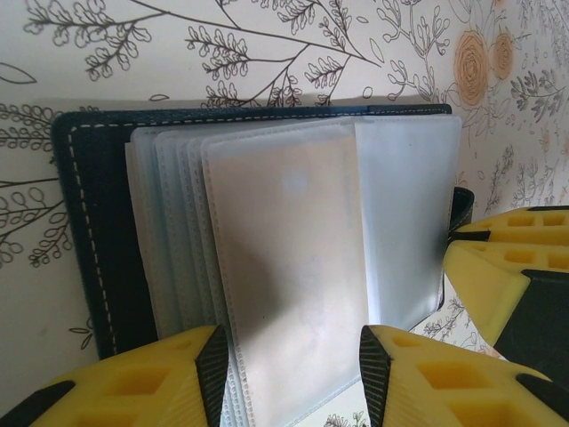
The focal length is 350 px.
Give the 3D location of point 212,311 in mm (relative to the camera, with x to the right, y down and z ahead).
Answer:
(-20, 26, 92)

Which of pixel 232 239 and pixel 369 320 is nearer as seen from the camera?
pixel 232 239

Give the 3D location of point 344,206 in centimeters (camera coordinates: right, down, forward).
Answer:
(1.9, -0.2, 11.5)

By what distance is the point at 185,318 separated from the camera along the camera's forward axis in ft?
0.29

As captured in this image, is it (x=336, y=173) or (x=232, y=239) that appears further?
(x=336, y=173)

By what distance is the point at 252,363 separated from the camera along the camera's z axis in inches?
3.93

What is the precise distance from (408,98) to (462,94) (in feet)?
0.17

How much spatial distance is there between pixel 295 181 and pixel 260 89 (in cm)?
3.1

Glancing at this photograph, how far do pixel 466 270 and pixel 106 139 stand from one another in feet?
0.45

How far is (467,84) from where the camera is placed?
18.4 centimetres

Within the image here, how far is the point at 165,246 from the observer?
0.09 m

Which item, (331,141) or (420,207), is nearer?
(331,141)

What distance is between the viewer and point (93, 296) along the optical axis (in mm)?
81

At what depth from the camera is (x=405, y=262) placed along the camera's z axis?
5.69 inches

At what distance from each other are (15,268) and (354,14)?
0.13 metres

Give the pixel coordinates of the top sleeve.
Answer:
(284, 258)

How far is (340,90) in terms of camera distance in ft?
0.42

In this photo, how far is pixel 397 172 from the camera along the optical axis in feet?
0.43
